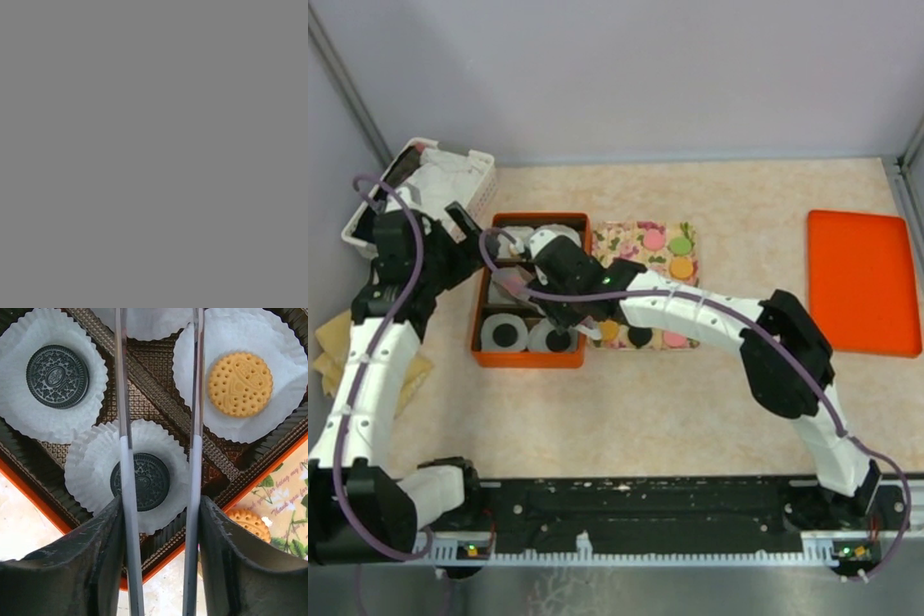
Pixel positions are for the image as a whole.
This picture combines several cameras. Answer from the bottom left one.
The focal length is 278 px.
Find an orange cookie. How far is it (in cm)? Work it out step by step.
Position in the image: (240, 384)
Opposite edges: (240, 352), (240, 417)
Size in the image = 417 - 352 = 65 px
Actual size ≈ 4.8 cm
Distance = focal length · actual size / size in the image = 278 · 4.8 / 65 = 20.5 cm
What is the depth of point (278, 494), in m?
0.225
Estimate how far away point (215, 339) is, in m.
0.206
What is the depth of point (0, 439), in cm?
19.0
